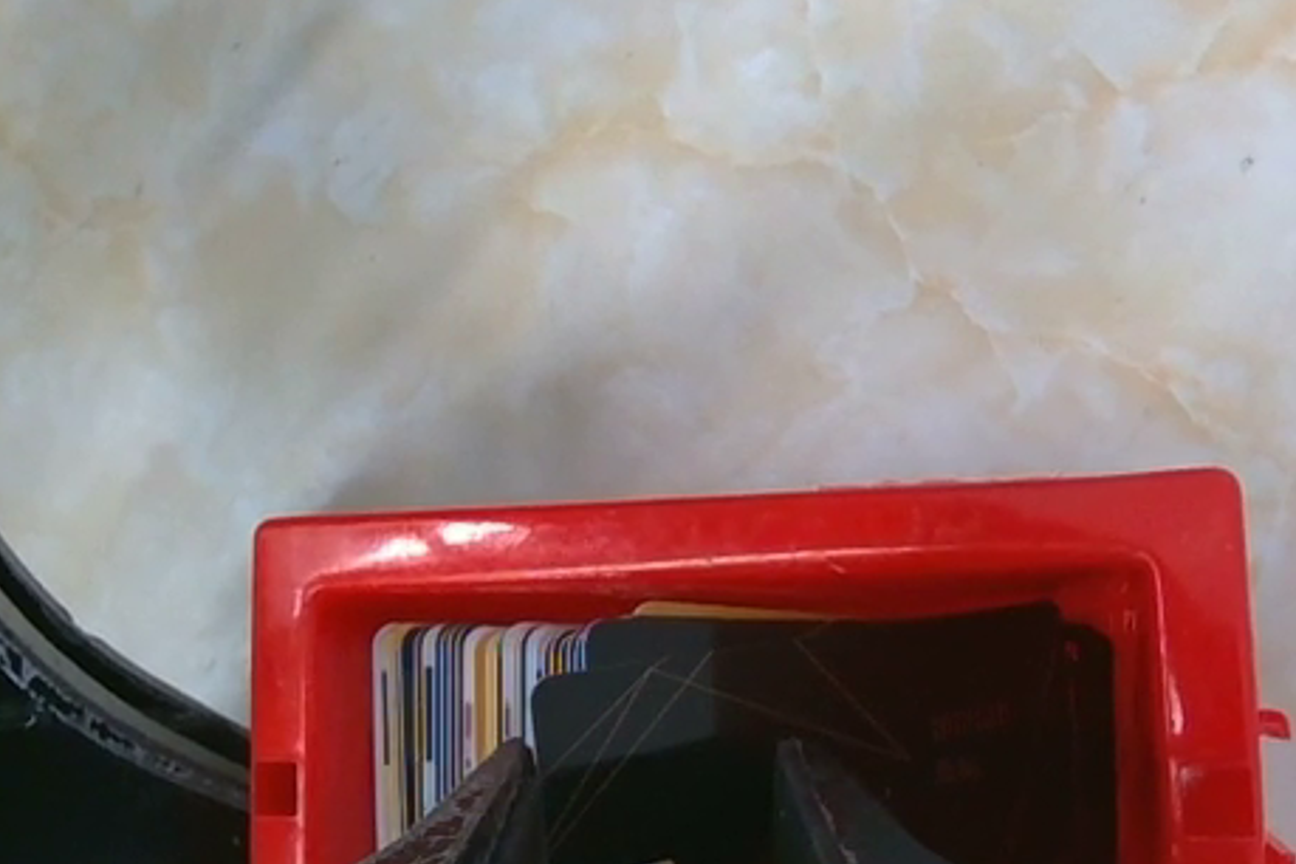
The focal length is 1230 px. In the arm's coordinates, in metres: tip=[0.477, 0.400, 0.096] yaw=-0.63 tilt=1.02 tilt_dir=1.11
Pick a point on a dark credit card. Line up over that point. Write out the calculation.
Dark credit card: at (941, 704)
Where the gripper would land: (665, 760)
Gap right in the picture: about 0.033 m
Gap up in the picture: about 0.007 m
Picture right, in the arm's axes = (cos(yaw), sin(yaw)) = (cos(-0.63), sin(-0.63)) = (0.808, -0.589)
Picture up, in the arm's axes = (-sin(yaw), cos(yaw)) = (0.589, 0.808)
Move = gap right * picture right + gap up * picture up = 0.033 * (0.808, -0.589) + 0.007 * (0.589, 0.808) = (0.031, -0.014) m
Goal = tip + move = (0.477, 0.400) + (0.031, -0.014) = (0.508, 0.386) m
Length of the move = sqrt(0.031^2 + (-0.014)^2) = 0.034 m
Lined up already (within 0.02 m)? 0.034 >= 0.02, so no
